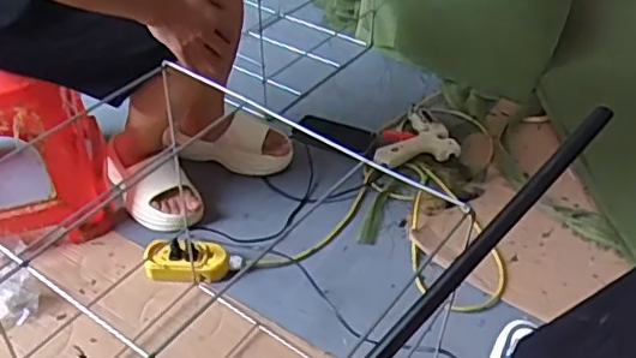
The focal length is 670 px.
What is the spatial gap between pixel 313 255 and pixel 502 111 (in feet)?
1.843

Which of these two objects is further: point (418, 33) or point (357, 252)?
point (418, 33)

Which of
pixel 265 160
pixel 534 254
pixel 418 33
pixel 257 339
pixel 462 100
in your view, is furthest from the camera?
pixel 418 33

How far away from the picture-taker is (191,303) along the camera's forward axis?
101.4 cm

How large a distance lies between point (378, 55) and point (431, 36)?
1.972 feet

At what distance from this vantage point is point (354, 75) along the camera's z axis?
4.868ft

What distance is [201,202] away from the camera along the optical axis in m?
1.150

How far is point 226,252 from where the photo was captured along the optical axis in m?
1.054

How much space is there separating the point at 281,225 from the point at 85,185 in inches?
12.86

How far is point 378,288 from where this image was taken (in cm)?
105.6

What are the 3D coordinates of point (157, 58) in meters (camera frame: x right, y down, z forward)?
(-0.211, -0.159, 0.891)

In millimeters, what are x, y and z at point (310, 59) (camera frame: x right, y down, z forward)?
(-18, -269, 1518)

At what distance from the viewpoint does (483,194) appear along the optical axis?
1207 millimetres

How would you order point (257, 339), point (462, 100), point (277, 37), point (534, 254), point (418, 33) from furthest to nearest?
point (418, 33) > point (277, 37) > point (462, 100) > point (534, 254) > point (257, 339)

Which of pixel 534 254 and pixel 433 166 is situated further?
pixel 433 166

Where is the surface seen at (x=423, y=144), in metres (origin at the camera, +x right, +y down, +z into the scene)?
(0.196, -0.064, 1.259)

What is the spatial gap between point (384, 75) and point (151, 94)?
0.637m

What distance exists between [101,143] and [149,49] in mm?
393

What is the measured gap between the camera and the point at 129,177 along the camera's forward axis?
1.138m

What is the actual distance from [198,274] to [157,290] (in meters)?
0.067

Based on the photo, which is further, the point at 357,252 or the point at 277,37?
the point at 277,37

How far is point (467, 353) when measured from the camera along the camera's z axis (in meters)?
0.955

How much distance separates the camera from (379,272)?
3.565 ft
